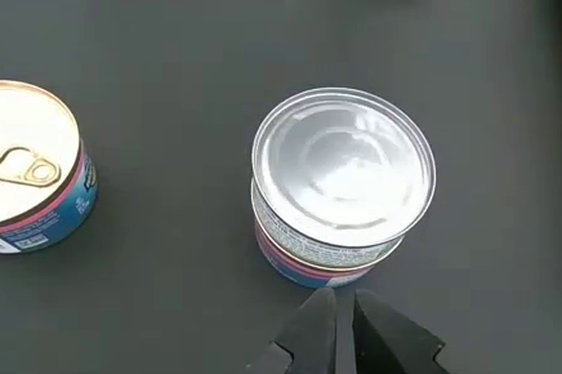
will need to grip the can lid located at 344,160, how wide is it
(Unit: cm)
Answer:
Somewhere near 8.4 cm.
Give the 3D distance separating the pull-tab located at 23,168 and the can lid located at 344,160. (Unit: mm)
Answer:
157 mm or so.
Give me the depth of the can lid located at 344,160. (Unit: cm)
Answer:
Estimated at 19.3 cm.
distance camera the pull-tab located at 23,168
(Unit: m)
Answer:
Depth: 0.205 m.
